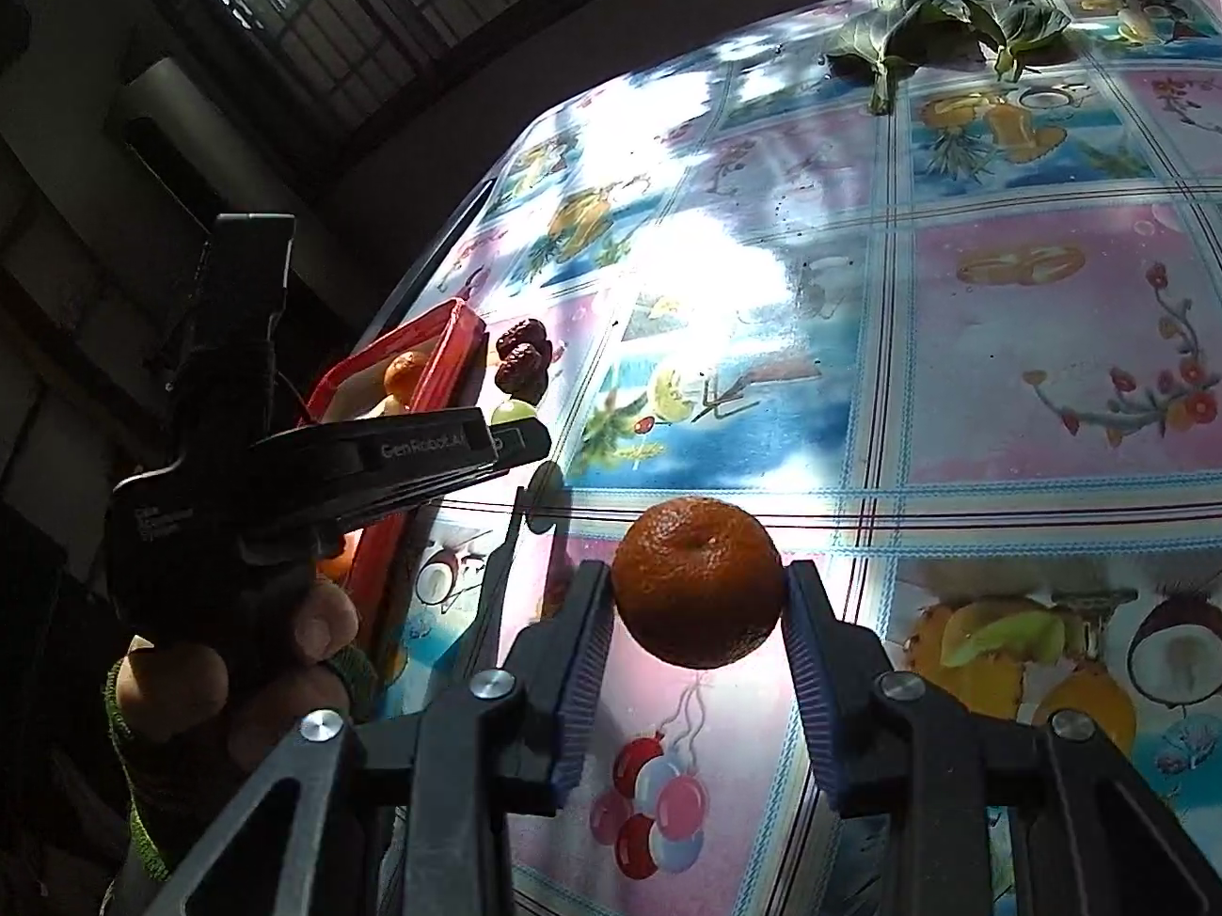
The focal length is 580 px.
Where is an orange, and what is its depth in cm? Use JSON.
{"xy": [697, 570], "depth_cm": 10.9}
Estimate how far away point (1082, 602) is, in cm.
12.4
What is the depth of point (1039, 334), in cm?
17.6
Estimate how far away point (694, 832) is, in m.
0.137
